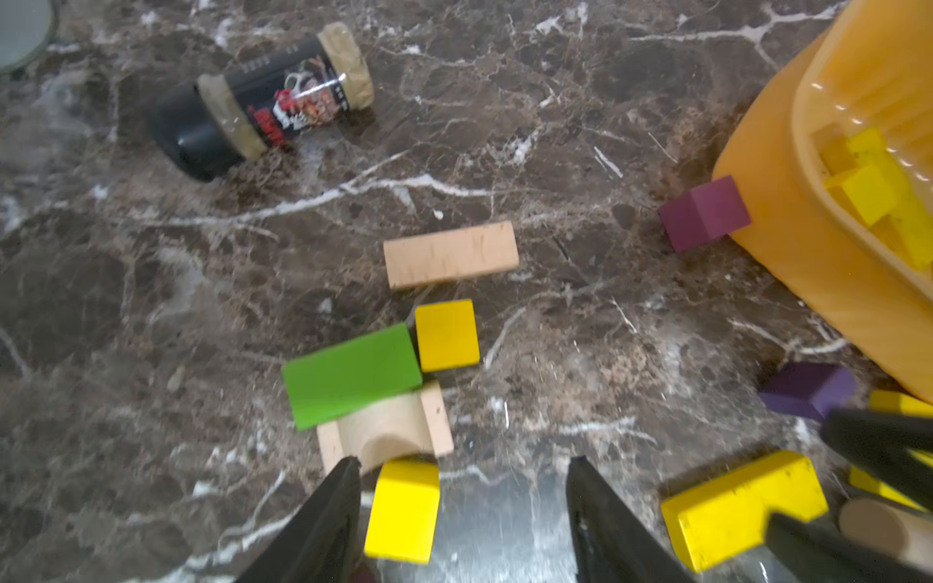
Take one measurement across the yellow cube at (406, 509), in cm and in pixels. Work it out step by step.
Actual span ≈ 3.0 cm
Opposite edges: (372, 504), (437, 514)
Span in pixels = √((437 − 372)² + (514 − 504)²) = 66 px
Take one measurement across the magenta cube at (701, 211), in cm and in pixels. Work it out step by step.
Actual span ≈ 3.0 cm
Opposite edges: (692, 188), (714, 239)
Span in pixels = √((714 − 692)² + (239 − 188)²) = 56 px
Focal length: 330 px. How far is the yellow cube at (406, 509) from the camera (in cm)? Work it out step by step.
Depth = focal length × actual span / span in pixels = 330 × 3.0 / 66 = 15.0 cm
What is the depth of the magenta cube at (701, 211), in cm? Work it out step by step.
Depth = focal length × actual span / span in pixels = 330 × 3.0 / 56 = 17.7 cm
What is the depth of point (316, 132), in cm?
20.0
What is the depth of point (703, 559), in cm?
17.7
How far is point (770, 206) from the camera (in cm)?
17.9
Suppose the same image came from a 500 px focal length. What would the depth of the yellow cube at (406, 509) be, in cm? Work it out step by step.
Depth = focal length × actual span / span in pixels = 500 × 3.0 / 66 = 22.7 cm
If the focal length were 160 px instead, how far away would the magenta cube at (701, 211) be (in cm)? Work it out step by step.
Depth = focal length × actual span / span in pixels = 160 × 3.0 / 56 = 8.6 cm
